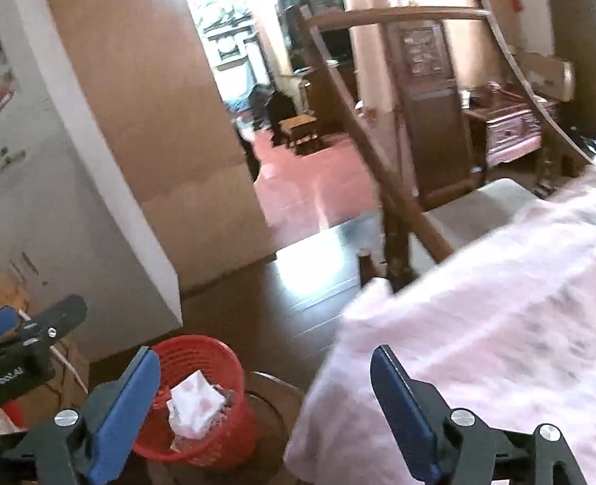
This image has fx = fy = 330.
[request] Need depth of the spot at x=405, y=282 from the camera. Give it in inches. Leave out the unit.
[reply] 23.4
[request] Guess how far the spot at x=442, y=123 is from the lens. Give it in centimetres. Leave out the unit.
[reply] 69.5
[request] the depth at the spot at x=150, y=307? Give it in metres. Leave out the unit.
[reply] 1.197
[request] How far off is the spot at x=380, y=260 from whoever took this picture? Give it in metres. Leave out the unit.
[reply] 1.444
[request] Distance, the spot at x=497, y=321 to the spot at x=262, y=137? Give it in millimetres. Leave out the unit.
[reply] 3745
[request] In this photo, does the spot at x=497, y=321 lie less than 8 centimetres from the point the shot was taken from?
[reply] no
